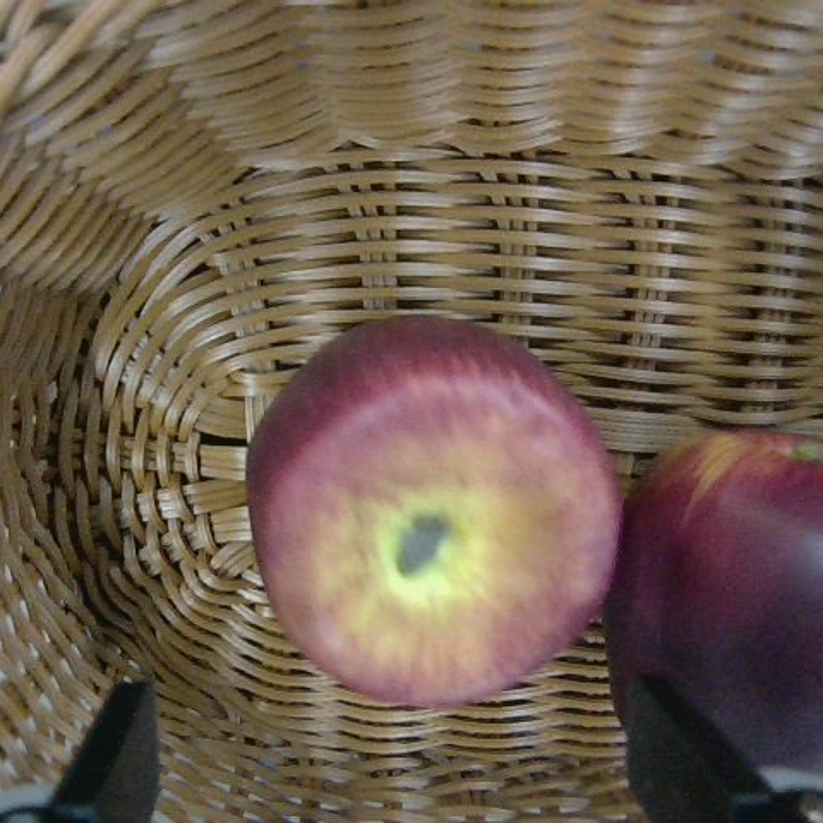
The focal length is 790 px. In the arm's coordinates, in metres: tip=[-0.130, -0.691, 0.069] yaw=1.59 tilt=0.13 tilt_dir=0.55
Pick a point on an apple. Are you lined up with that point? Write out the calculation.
Apple: at (436, 492)
Where the gripper would land: (359, 588)
Error right in the image ≈ 0.006 m
Error up in the image ≈ 0.049 m
Image right, in the arm's axes = (cos(yaw), sin(yaw)) = (cos(1.59), sin(1.59)) = (-0.019, 1.000)
Image up, in the arm's axes = (-sin(yaw), cos(yaw)) = (-1.000, -0.019)
Move = error right * image right + error up * image up = 0.006 * (-0.019, 1.000) + 0.049 * (-1.000, -0.019) = (-0.049, 0.005) m
Goal = tip + move = (-0.130, -0.691) + (-0.049, 0.005) = (-0.179, -0.686) m
Length of the move = sqrt((-0.049)^2 + 0.005^2) = 0.049 m
Lined up (within 0.02 m)? 0.049 >= 0.02, so no
